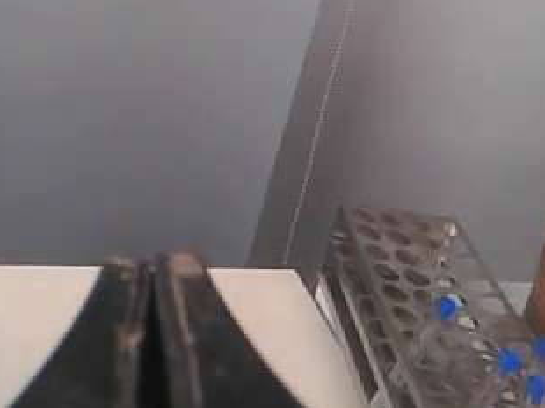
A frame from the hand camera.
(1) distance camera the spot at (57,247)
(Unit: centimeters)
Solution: ~110.7 centimetres
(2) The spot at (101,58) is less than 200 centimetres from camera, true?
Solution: Yep
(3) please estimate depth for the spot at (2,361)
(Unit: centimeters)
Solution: ~66.1 centimetres
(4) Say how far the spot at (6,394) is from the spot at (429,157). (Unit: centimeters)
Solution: ~85.4 centimetres
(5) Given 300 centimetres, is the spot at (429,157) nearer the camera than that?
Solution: Yep
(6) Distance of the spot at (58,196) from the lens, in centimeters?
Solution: ~106.7 centimetres
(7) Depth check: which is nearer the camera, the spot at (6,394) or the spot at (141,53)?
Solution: The spot at (6,394)
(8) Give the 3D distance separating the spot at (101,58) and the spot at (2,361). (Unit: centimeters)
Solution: ~43.2 centimetres
